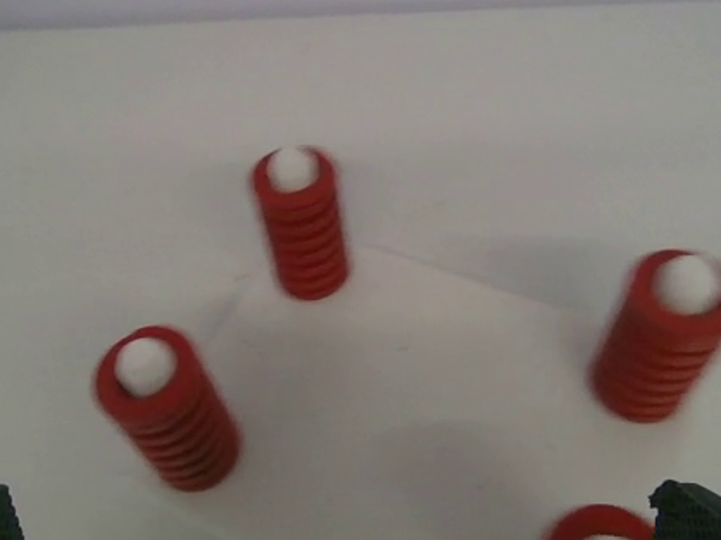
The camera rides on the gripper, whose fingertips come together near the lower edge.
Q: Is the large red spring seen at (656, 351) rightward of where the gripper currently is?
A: yes
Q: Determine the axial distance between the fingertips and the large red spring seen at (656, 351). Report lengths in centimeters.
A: ~8.5 centimetres
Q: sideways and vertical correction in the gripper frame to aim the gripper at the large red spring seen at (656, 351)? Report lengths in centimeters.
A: right by 8.9 centimetres, down by 2.0 centimetres
